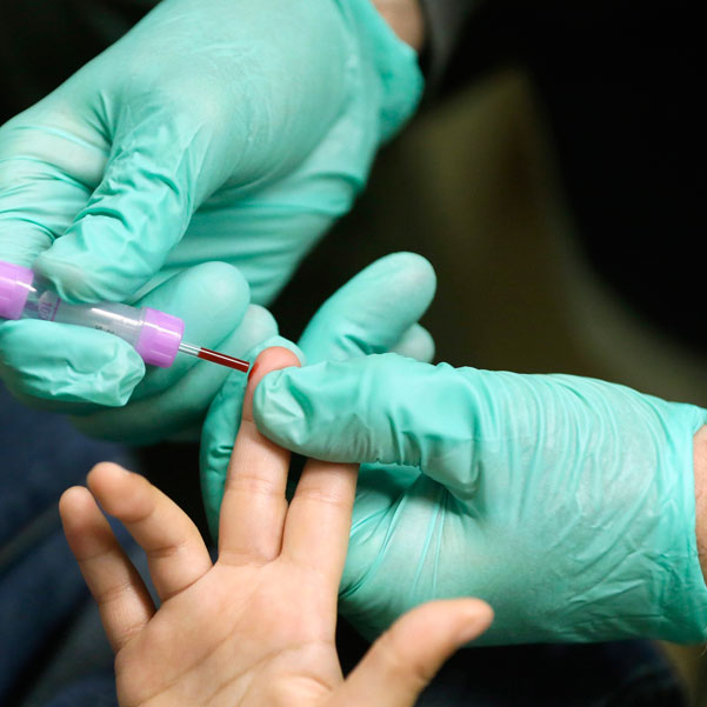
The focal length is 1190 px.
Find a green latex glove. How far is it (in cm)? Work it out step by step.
Location: (507, 497)
Edges: (254, 409), (699, 564)
Span in pixels = sqrt((699 - 254)**2 + (564 - 409)**2) = 471 px
Physical span ~ 12.4 cm
Depth = focal length * physical span / span in pixels = 1190 * 12.4 / 471 = 31.3 cm
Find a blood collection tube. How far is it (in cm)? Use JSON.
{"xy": [105, 318], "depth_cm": 32.1}
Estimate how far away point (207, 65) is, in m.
0.348
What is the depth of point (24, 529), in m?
0.411
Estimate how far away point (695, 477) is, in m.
0.317
